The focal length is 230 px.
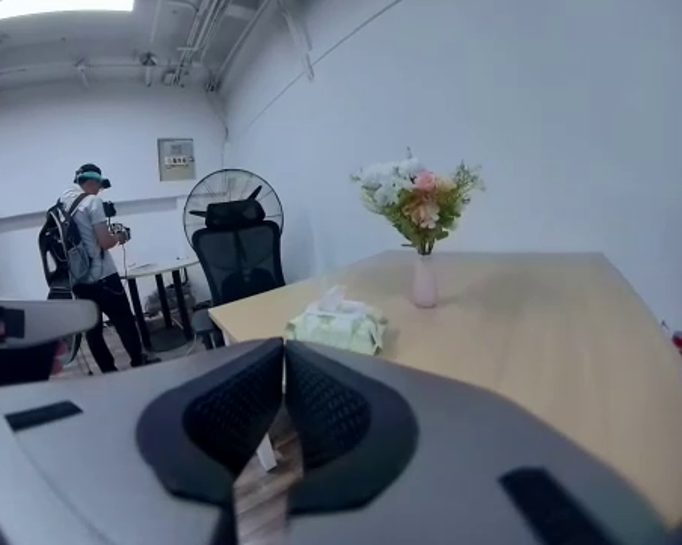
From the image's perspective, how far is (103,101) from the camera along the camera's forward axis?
3.964ft

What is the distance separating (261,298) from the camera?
703 millimetres

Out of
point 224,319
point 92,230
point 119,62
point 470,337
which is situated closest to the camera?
point 470,337

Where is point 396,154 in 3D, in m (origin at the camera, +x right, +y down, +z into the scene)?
(0.316, -0.614, 1.125)

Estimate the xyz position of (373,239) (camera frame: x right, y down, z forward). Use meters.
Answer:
(0.200, -0.197, 1.389)

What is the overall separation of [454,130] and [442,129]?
0.059 meters

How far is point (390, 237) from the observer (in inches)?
51.36

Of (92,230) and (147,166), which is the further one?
(147,166)

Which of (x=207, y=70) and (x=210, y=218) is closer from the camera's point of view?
(x=210, y=218)

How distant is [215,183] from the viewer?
1.388 m

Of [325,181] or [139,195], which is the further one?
[139,195]

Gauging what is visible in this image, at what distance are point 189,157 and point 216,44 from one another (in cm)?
145.6

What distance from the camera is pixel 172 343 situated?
1701 millimetres

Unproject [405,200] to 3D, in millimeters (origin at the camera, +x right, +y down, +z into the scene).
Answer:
(129, -137, 433)

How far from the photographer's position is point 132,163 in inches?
65.72

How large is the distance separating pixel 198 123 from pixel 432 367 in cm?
331.0

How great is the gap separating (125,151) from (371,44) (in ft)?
8.844

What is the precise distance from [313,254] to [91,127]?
9.421 ft

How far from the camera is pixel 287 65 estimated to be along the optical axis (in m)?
1.387

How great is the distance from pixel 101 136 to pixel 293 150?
89.62 inches

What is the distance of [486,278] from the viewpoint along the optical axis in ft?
2.187

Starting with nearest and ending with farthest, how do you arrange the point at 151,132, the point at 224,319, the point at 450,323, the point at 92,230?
1. the point at 450,323
2. the point at 224,319
3. the point at 92,230
4. the point at 151,132

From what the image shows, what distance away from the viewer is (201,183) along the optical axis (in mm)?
1355
